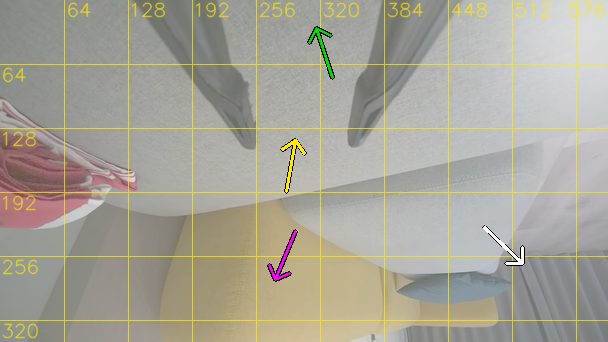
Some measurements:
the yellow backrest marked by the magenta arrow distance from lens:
22.9 in.
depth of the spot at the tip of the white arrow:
101.4 in.
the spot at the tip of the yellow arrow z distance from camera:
9.6 in.
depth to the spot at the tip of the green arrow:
5.7 in.
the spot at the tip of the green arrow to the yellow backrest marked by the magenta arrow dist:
23.1 in.
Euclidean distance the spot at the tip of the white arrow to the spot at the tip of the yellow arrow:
144.4 in.
